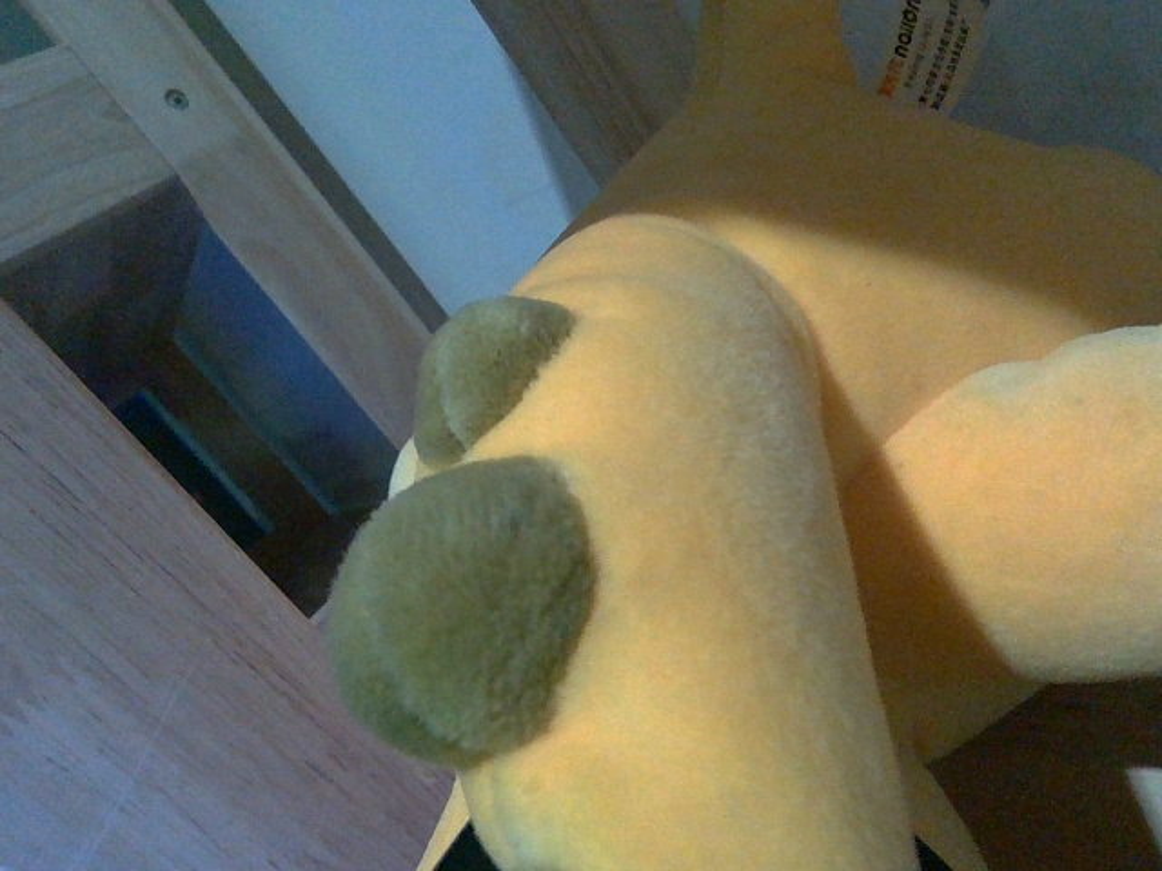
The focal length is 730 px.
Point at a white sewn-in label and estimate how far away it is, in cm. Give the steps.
Position in the image: (930, 40)
Endpoints: (895, 38), (975, 60)
Span in pixels = √((975 − 895)² + (60 − 38)²) = 83 px
True span ≈ 1.8 cm
Depth = focal length × true span ÷ span in pixels = 730 × 1.8 ÷ 83 = 15.8 cm
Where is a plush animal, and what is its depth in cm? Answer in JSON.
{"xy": [728, 597], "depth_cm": 5.9}
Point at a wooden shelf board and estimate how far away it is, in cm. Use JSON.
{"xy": [128, 655], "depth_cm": 14.3}
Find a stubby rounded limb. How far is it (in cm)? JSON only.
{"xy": [1033, 525], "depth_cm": 9.5}
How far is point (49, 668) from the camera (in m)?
0.137
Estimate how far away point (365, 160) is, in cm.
44.0
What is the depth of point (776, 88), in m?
0.153
